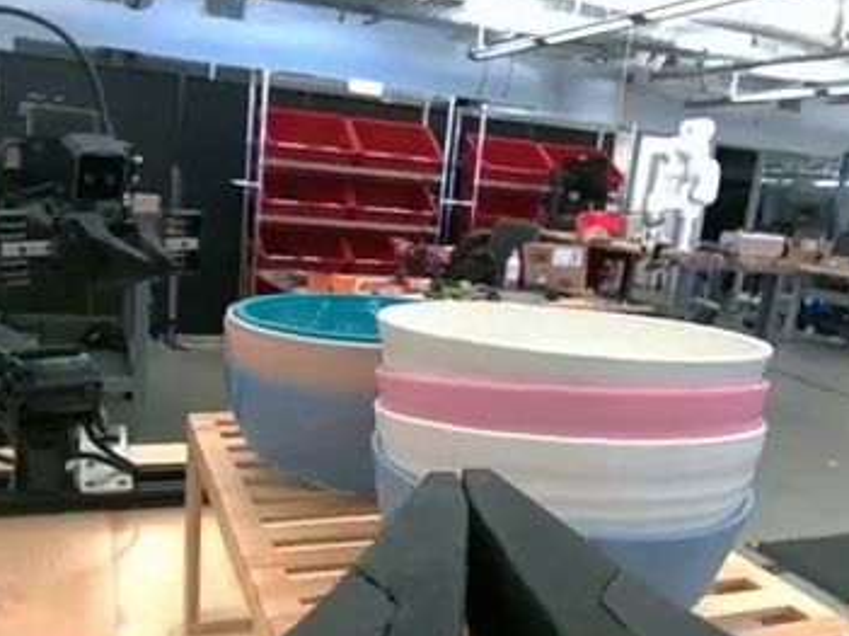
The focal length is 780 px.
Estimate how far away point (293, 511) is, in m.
0.414
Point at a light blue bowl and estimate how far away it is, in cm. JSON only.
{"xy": [673, 557], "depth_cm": 25.3}
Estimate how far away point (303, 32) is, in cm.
551.1
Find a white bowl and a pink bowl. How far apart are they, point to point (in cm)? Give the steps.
White bowl: pixel (463, 339), depth ≈ 25.6 cm
Pink bowl: pixel (538, 409), depth ≈ 24.3 cm
Difference across the image ≈ 3.1 cm
Depth difference = 25.6 − 24.3 = 1.3 cm
Straight-line distance = √(difference across the image² + depth difference²) = √(3.1² + 1.3²) = 3.4 cm
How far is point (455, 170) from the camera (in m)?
4.924
